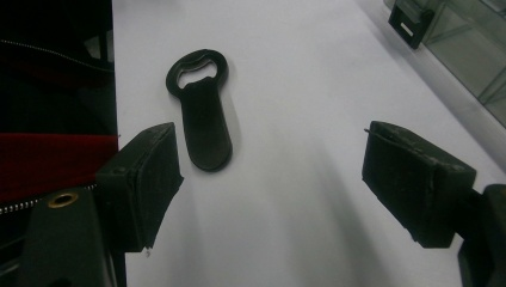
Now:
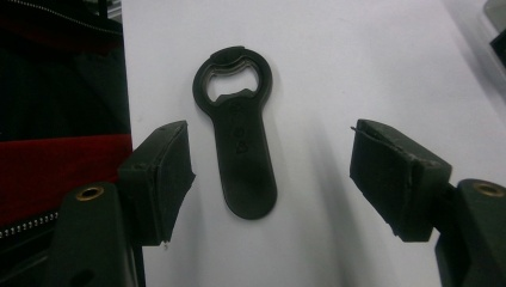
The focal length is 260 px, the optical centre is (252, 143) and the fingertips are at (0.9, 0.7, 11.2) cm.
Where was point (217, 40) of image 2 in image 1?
[187, 47]
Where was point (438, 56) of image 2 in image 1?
[355, 37]
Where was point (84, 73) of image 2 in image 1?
[82, 100]
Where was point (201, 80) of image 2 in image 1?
[172, 76]
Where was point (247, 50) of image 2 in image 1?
[209, 51]
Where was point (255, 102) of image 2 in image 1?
[215, 84]
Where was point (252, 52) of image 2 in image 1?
[213, 51]
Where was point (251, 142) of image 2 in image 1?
[210, 111]
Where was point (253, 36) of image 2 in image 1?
[214, 41]
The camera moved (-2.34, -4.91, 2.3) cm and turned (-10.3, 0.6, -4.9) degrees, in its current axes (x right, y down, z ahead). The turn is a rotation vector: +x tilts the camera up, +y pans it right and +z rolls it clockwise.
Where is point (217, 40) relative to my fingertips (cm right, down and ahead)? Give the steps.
In image 1: (187, 47)
Lens distortion: small
With the camera's turn undone = (187, 47) rotated by (10.3, -0.6, 4.9) degrees = (189, -17)
Shift in y = -17 - 40 = -57 px
Pixels from centre = -17 - 143 = -160 px
Depth = (focal length * move down - pixels from centre * move ahead) / shift = (260 * (-4.91) - (-160) * 2.3) / (-57) = (-1276.6 - (-368)) / (-57) = -908.6 / (-57) = 15.9 cm
Right of the camera = (x - centre x) * depth / focal length = (217 - 252) * 15.9 / 260 = -2.1 cm
Down from the camera = (y - centre y) * depth / focal length = (40 - 143) * 15.9 / 260 = -6.3 cm
From the fingertips = (right, down, depth) - fingertips = (-2.1, -6.3, 15.9) - (0.9, 0.7, 11.2) = (-3.0, -7.0, 4.7) cm
Would the fingertips close on that exact spot? no
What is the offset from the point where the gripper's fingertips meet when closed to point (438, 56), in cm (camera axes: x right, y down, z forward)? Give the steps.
In image 1: (355, 37)
Lens distortion: small
With the camera's turn undone = (355, 37) rotated by (10.3, -0.6, 4.9) degrees = (373, -11)
Shift in y = -11 - 56 = -67 px
Pixels from centre = -11 - 143 = -154 px
Depth = (focal length * move down - pixels from centre * move ahead) / shift = (260 * (-4.91) - (-154) * 2.3) / (-67) = (-1276.6 - (-354.2)) / (-67) = -922.4 / (-67) = 13.8 cm
Right of the camera = (x - centre x) * depth / focal length = (438 - 252) * 13.8 / 260 = 9.9 cm
Down from the camera = (y - centre y) * depth / focal length = (56 - 143) * 13.8 / 260 = -4.6 cm
From the fingertips = (right, down, depth) - fingertips = (9.9, -4.6, 13.8) - (0.9, 0.7, 11.2) = (9.0, -5.3, 2.6) cm
Would the fingertips close on that exact spot? no
